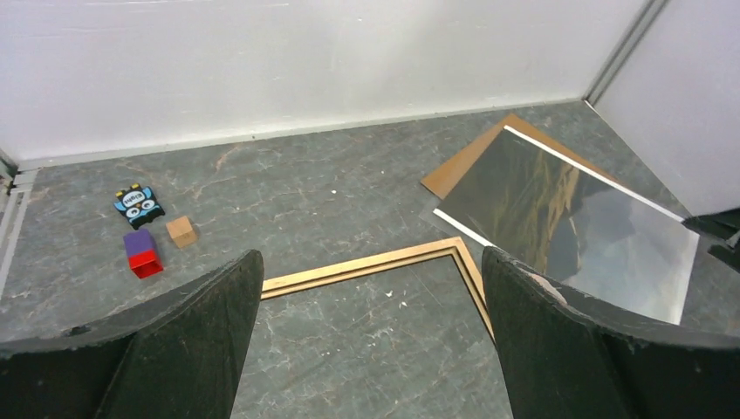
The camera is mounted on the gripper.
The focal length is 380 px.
The photo places point (381, 386) at a depth of 46.9 centimeters.
The photo places the small wooden cube @ (182, 230) at a depth of 53.9 centimeters.
The photo places the blue owl toy @ (139, 203) at a depth of 56.8 centimeters.
The photo places the purple-and-red block @ (141, 253) at a depth of 50.6 centimeters.
The photo places the cardboard board @ (458, 167) at a depth of 69.8 centimeters.
The photo places point (202, 150) at a depth of 66.7 centimeters.
